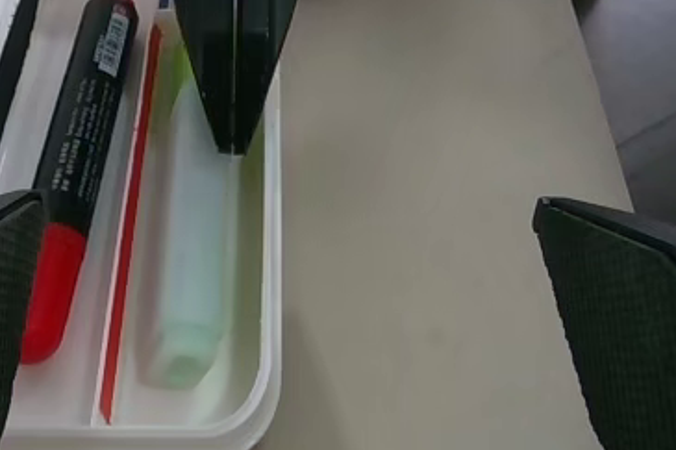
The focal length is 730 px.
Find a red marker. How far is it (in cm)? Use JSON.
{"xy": [69, 173], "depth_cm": 19.1}
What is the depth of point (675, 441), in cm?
7.2
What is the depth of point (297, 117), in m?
0.22
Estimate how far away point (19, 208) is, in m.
0.10
